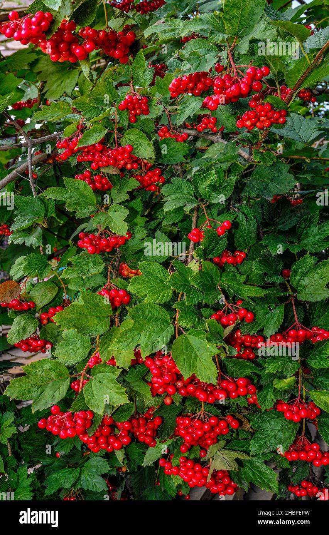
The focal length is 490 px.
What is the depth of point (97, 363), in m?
0.535
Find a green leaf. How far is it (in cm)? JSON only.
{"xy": [41, 384], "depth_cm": 54.8}
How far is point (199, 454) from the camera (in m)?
0.584
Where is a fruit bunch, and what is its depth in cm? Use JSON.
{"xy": [86, 42], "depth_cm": 51.6}
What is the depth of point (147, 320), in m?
0.488
